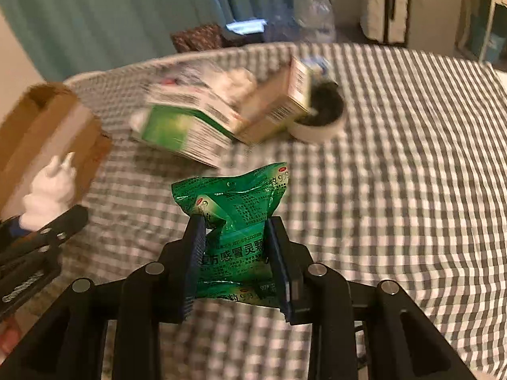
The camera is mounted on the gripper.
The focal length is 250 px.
Operator: What length does the box at 281,100 have?
A: 2.9 in B: 1.9 in C: 4.6 in D: 7.1 in
Robot: C
Operator: Estimate the camera's range to the green packet.
A: 2.1 in B: 4.3 in C: 3.0 in
Robot: B
Operator: How far does the box at 281,100 lie from the point of view of this shot?
A: 9.6 in B: 19.0 in C: 26.7 in D: 13.5 in
Robot: A
Operator: please estimate depth for the grey-and-white checked cloth
A: 3.6 in B: 8.1 in C: 5.4 in
Robot: B
